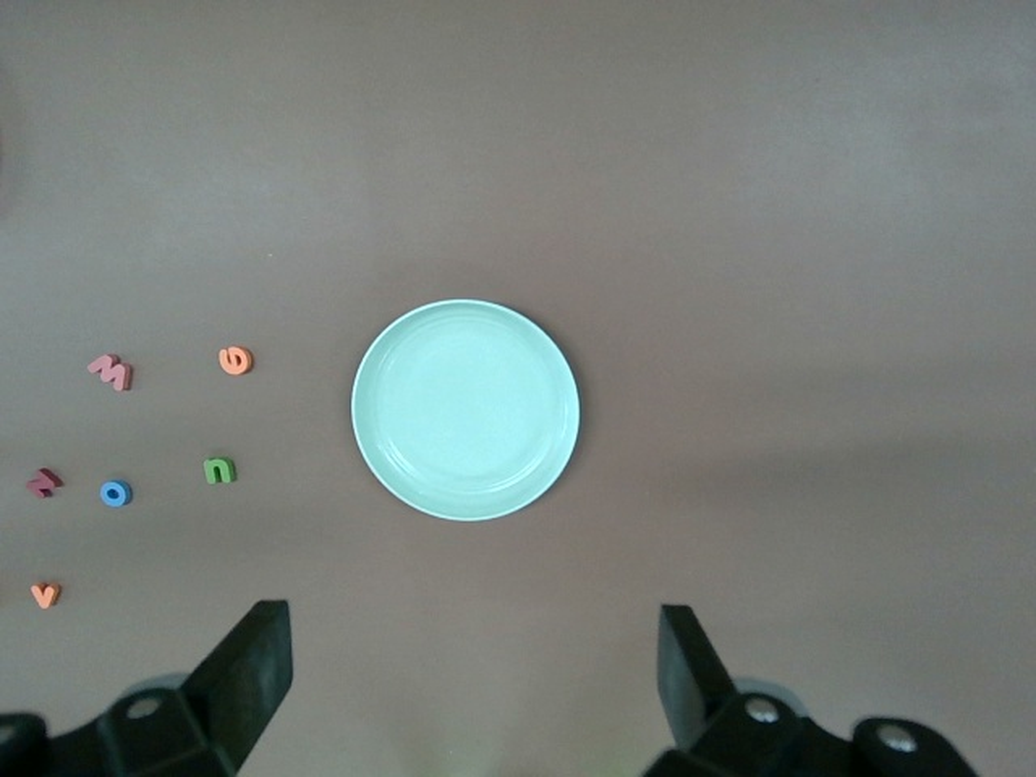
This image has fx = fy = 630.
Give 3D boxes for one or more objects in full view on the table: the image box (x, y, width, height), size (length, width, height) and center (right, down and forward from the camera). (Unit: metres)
- turquoise plate: [351, 299, 229, 222]; [0.194, 0.193, 0.018]; [-0.046, 0.020, 0.558] m

